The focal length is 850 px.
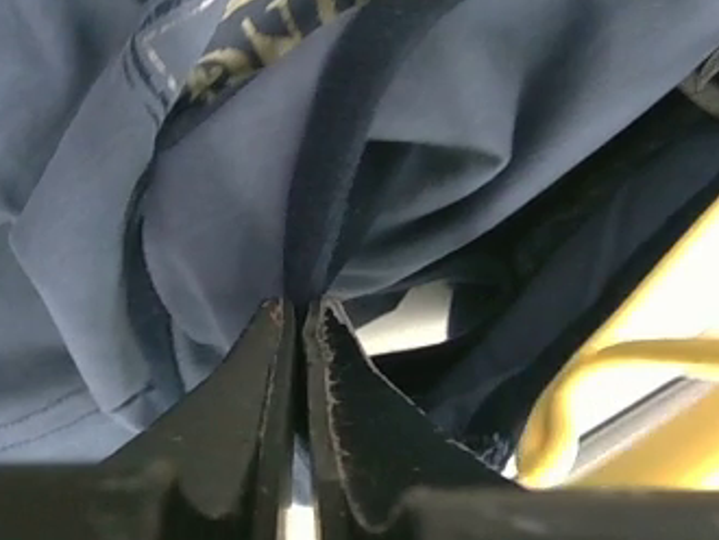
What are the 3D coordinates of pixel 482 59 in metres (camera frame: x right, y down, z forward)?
(0.023, -0.040, 0.163)

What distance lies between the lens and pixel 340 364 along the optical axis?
0.110 metres

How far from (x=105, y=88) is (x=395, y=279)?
8.6 cm

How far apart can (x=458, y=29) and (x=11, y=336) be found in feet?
0.414

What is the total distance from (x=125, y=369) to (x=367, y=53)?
82 millimetres

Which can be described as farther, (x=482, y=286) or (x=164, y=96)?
(x=482, y=286)

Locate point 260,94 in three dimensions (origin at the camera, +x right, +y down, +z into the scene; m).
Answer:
(-0.018, -0.032, 0.151)

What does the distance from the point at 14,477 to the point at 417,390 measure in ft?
0.553

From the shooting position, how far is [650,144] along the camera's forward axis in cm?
20.1

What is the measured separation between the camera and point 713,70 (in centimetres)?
19.4

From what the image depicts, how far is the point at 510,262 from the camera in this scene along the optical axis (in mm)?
220

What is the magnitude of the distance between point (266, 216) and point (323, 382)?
2.08 inches

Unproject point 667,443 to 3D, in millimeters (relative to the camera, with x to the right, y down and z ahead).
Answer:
(36, 20, 103)

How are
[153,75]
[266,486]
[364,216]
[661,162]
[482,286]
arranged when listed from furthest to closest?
[482,286], [661,162], [364,216], [153,75], [266,486]

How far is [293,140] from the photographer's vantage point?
5.88 inches

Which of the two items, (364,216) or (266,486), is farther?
(364,216)

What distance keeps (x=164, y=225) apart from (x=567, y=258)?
0.317 ft

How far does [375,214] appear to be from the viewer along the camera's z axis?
17.6cm

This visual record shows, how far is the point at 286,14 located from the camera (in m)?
0.171

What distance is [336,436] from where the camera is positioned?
0.088m

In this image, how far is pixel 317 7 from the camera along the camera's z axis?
17.7 centimetres

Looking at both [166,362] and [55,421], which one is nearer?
[166,362]

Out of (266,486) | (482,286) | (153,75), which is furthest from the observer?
(482,286)
